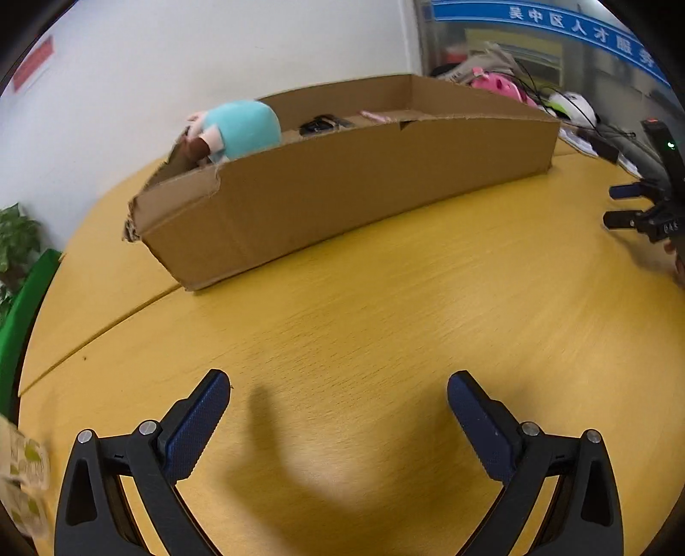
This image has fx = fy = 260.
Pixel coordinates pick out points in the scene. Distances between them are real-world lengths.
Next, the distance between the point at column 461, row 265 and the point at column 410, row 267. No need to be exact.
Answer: 33 mm
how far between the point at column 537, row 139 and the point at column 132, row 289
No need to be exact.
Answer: About 422 mm apart.
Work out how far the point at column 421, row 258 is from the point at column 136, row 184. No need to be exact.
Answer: Somewhere around 682 mm.
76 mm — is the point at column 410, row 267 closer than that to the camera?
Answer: No.
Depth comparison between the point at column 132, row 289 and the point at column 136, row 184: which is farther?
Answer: The point at column 136, row 184 lies farther out.
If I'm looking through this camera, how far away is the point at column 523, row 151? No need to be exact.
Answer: Close to 182 mm.
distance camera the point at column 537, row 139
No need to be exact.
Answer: Its depth is about 174 mm.
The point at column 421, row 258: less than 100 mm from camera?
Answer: No.
